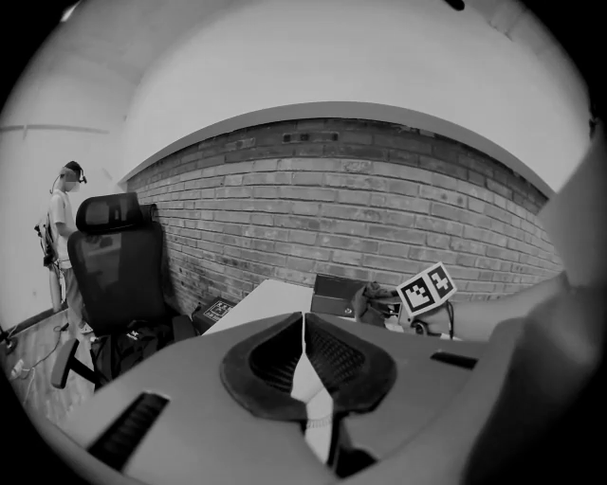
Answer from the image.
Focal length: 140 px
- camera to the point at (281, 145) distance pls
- 53.2 cm
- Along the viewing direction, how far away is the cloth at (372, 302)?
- 32.8 cm
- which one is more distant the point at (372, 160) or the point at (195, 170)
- The point at (195, 170)
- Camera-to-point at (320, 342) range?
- 8.4 cm
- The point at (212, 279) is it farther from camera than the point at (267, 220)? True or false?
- True
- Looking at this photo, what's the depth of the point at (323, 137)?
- 48.4 cm
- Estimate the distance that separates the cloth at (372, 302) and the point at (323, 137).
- 59.3 cm
